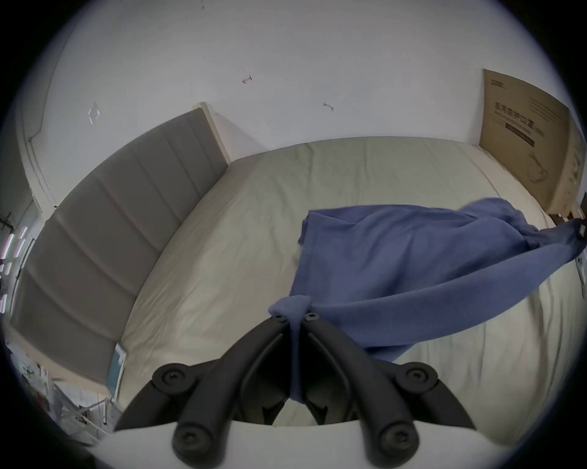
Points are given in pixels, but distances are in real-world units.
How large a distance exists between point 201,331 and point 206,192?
60.3 cm

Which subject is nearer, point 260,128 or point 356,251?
point 356,251

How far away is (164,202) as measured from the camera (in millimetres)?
477

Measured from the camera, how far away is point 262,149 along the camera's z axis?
2.762 feet

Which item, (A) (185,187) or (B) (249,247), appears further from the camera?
(A) (185,187)

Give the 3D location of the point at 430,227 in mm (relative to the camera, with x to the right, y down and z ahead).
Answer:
(264, -15, 268)

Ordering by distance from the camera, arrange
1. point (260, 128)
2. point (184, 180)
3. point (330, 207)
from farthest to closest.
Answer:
1. point (260, 128)
2. point (184, 180)
3. point (330, 207)

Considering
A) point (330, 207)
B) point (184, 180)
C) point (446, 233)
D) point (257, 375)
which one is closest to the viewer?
point (257, 375)

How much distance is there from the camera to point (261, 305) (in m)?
0.271

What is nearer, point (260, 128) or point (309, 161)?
point (309, 161)

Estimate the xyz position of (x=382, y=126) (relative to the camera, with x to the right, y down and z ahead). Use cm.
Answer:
(42.2, -52.2, 65.6)

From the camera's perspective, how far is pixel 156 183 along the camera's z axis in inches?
17.50

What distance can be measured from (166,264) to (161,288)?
8.6cm

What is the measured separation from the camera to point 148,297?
13.40 inches

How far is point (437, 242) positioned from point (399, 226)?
8.5 centimetres

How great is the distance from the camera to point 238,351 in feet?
0.201

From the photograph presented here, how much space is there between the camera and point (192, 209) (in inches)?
23.89

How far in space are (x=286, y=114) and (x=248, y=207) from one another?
539mm

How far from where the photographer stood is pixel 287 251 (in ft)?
1.109

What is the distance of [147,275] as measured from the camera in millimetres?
401

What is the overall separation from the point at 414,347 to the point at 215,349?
11.92 inches

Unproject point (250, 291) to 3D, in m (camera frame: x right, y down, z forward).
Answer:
(-0.077, 0.101, 0.295)

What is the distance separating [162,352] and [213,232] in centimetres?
33.0
